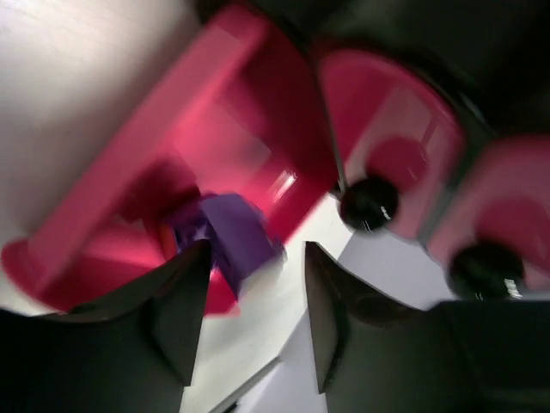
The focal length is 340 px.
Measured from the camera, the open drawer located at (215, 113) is 7 inches away.
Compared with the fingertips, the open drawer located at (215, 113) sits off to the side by 1 inch to the left.
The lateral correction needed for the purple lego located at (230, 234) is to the left.
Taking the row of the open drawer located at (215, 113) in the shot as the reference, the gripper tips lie below it.
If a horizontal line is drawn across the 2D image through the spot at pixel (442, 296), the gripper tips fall above it.
